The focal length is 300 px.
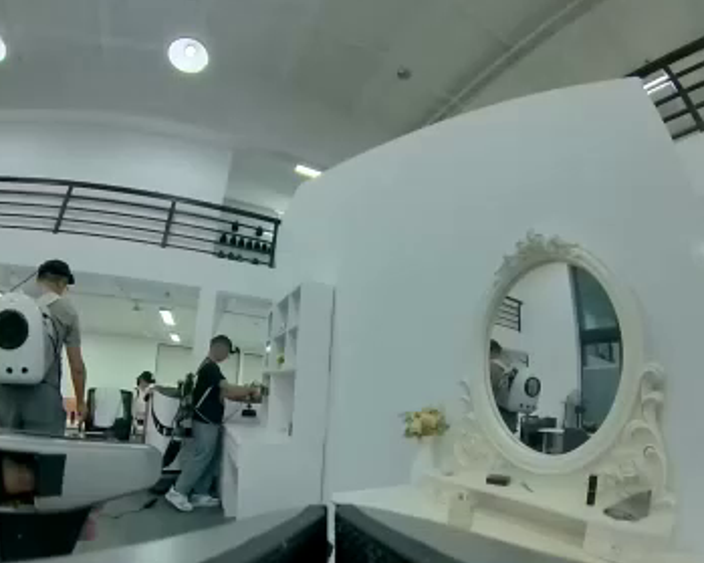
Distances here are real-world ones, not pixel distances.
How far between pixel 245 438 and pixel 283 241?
2813 millimetres

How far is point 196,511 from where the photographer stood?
73.54 inches

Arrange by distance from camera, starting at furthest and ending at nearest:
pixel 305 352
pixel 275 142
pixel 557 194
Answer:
pixel 275 142, pixel 305 352, pixel 557 194

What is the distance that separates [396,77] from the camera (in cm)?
474.5

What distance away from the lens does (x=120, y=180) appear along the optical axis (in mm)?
3841

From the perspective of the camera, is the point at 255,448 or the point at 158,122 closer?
the point at 255,448

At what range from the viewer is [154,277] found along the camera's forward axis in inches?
135.82

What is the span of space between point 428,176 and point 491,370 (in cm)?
104.0

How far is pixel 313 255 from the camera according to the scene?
9.448 ft

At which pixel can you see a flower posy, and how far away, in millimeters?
[426, 422], 1020 millimeters

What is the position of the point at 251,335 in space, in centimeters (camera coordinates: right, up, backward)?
(-152.8, -79.5, -440.7)

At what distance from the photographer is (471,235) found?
1.23 m

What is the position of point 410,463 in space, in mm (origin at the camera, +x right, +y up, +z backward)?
(270, -777, -1166)

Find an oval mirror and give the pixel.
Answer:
(565,362)

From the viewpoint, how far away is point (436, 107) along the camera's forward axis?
525.4cm

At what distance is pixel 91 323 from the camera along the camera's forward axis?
387.4cm

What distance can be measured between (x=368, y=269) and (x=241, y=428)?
1.67 metres

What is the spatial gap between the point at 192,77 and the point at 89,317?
405.2 centimetres

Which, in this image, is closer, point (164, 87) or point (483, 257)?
point (483, 257)
